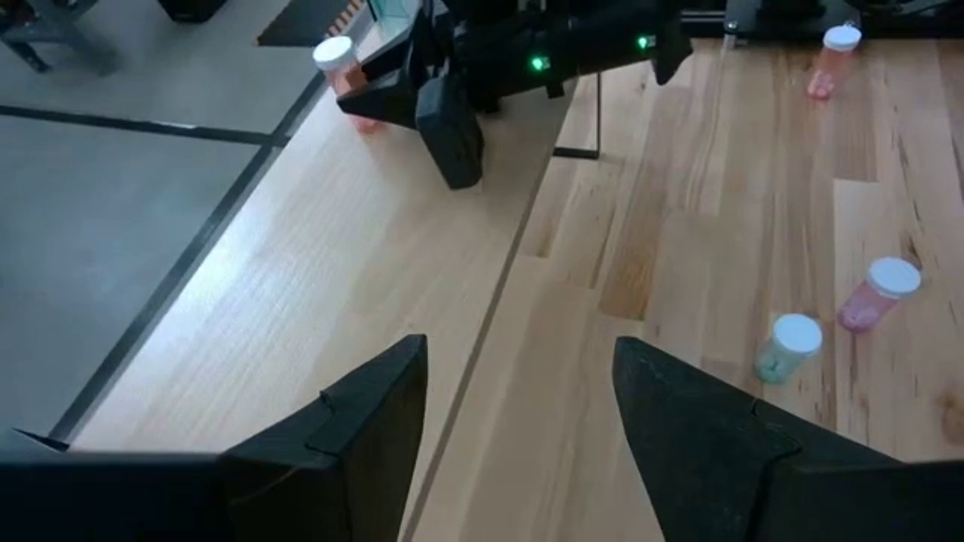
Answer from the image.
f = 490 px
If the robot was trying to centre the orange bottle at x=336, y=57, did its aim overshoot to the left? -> no
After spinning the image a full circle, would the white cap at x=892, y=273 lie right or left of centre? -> right
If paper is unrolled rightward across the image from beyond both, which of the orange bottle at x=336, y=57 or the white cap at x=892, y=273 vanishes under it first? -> the orange bottle
